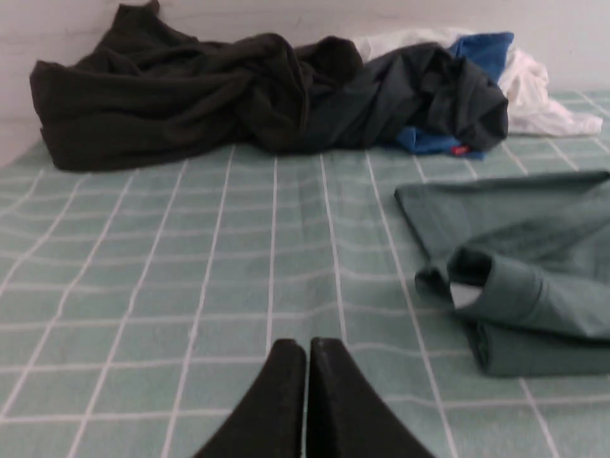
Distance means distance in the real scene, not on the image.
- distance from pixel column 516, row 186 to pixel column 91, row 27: 0.529 m.
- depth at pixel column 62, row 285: 0.407 m.
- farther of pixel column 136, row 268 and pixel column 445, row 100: Pixel column 445, row 100.
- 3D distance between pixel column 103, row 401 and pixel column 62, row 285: 0.128 m.
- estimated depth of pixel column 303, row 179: 0.543 m.
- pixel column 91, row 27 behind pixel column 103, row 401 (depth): 0.394 m.
